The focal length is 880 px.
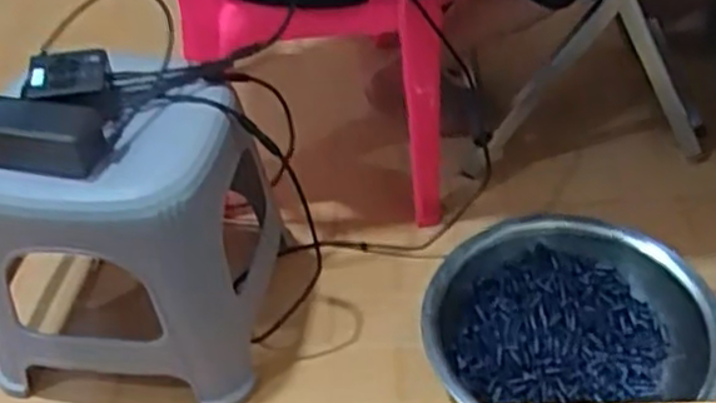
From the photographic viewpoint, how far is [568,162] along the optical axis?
4.336 feet

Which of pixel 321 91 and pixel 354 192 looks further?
pixel 321 91

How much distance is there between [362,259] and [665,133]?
0.542 metres

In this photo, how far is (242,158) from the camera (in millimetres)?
1081

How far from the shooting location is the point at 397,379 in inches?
42.11

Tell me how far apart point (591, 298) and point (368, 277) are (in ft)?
0.957

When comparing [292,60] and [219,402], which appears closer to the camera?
[219,402]

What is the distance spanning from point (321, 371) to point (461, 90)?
54.0cm

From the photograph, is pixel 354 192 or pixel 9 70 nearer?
pixel 354 192

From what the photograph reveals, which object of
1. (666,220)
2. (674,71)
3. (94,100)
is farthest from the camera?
(674,71)

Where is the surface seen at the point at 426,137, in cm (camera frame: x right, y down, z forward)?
(10.1, -9.5, 129.1)

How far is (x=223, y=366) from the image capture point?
1019mm

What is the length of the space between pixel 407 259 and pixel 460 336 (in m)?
0.129

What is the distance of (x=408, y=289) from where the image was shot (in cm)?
114.7

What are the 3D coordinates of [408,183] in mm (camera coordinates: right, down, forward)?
(74, -26, 1273)

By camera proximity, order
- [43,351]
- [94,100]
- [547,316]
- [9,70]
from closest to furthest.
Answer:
1. [94,100]
2. [43,351]
3. [547,316]
4. [9,70]

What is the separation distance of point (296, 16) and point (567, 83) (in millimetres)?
519

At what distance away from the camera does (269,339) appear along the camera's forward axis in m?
1.079

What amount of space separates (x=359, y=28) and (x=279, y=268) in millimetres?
335

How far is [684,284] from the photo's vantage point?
41.45 inches

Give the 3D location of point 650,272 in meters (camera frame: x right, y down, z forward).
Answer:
(0.360, 0.087, 1.059)

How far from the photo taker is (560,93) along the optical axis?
1.391m

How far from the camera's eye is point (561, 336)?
1.114 meters
